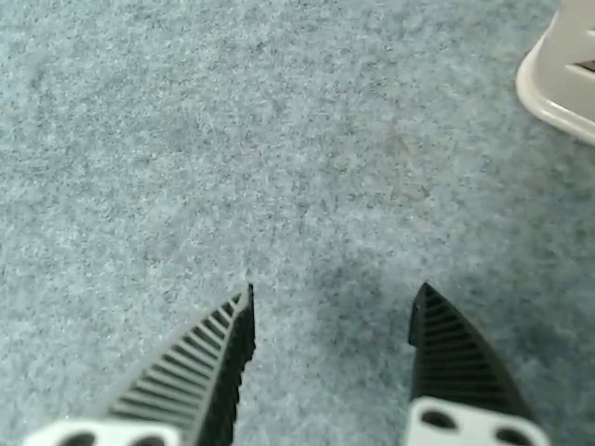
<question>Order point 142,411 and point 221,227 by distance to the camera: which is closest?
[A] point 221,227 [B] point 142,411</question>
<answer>[B] point 142,411</answer>
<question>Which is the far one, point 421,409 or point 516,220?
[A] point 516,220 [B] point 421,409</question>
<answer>[A] point 516,220</answer>
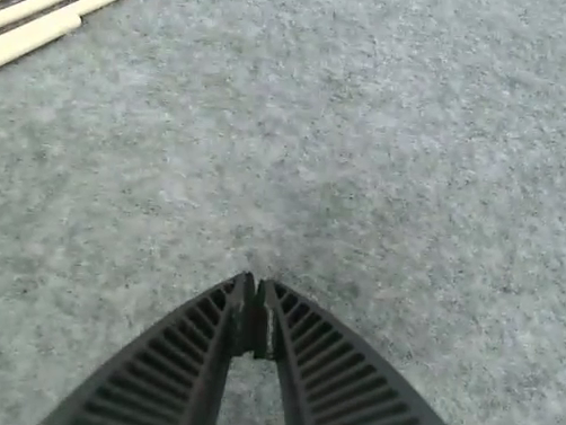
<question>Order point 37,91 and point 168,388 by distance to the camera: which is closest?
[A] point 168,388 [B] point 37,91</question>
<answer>[A] point 168,388</answer>
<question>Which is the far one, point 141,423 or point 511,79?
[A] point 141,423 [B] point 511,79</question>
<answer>[B] point 511,79</answer>
